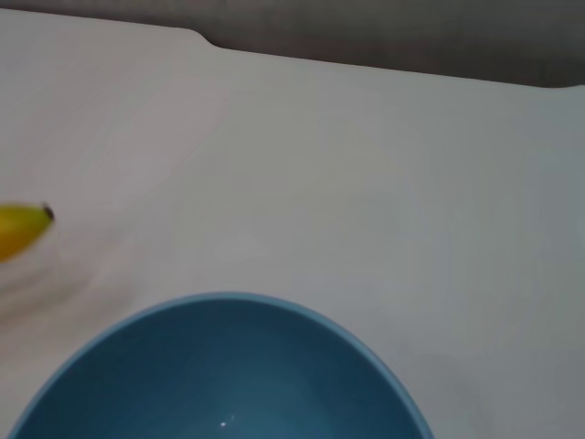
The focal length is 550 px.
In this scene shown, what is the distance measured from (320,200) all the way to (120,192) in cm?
16.3

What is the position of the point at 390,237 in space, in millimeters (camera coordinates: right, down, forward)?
(61, 11, 367)

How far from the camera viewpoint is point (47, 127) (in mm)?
517

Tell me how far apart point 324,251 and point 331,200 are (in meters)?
0.05

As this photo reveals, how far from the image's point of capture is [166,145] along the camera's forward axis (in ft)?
1.54

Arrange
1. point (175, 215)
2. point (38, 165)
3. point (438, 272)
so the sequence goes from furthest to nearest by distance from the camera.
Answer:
1. point (38, 165)
2. point (175, 215)
3. point (438, 272)

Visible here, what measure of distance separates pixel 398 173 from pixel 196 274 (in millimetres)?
161

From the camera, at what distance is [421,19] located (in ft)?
1.56

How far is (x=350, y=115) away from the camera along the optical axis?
1.494 feet

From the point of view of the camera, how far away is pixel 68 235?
1.378 feet

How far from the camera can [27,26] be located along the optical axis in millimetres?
660

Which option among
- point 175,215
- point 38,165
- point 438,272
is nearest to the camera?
point 438,272

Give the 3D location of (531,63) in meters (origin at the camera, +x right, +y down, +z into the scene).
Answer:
(0.197, -0.133, 0.472)

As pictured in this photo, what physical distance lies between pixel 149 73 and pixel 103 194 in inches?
6.40

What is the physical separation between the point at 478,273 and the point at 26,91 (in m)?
0.47

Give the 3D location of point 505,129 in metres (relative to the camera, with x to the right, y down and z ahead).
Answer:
(0.154, -0.068, 0.415)

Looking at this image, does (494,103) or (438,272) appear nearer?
(438,272)

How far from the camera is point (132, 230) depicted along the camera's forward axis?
1.353 ft

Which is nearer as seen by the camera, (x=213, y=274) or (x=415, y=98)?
(x=213, y=274)

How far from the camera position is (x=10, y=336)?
0.37 metres

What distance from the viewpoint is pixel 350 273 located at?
354mm

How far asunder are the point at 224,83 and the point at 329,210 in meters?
0.20
